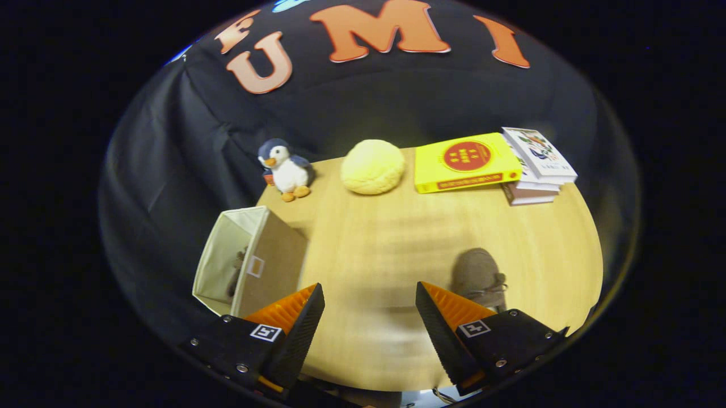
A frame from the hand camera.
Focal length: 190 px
The picture puts point (408, 258) at a depth of 360 mm.
The range offset of point (318, 117) beyond point (427, 313) is 484 mm.
Of point (502, 156) and point (340, 142), the more distant from the viewpoint is point (340, 142).
